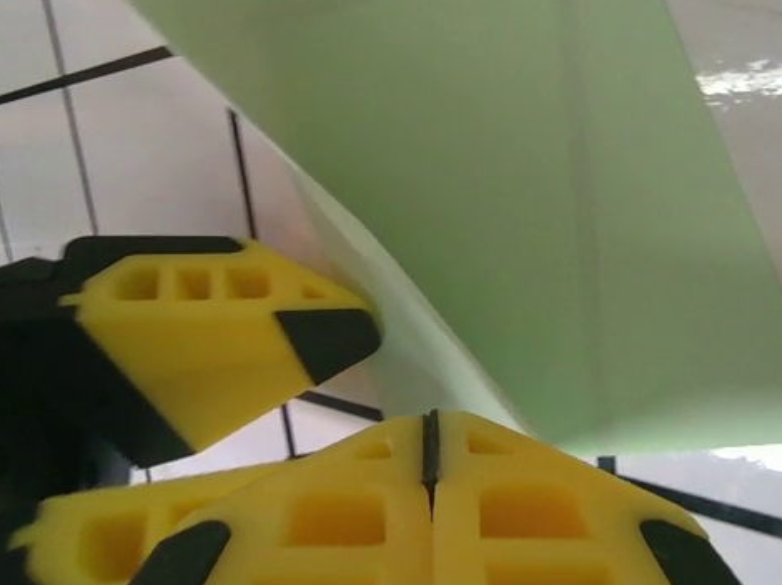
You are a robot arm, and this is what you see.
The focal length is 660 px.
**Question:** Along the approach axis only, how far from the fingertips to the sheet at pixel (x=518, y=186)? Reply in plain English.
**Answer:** Depth-wise, along the approach, the sheet at pixel (x=518, y=186) lies in front of the fingers by 5 centimetres.

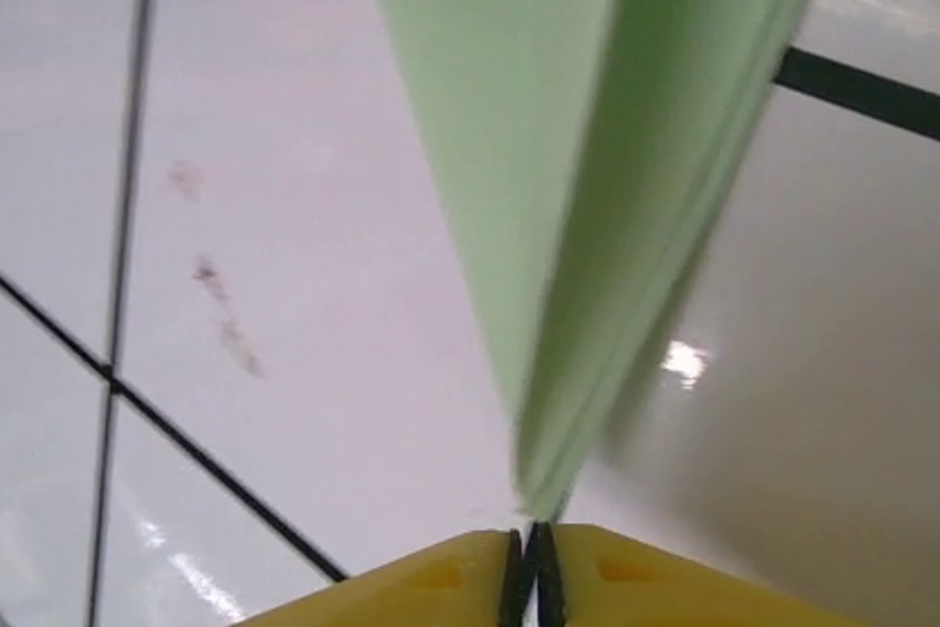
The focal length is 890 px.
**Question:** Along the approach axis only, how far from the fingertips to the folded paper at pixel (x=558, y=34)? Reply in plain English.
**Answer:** Depth-wise, along the approach, the folded paper at pixel (x=558, y=34) lies in front of the fingers by 3 centimetres.

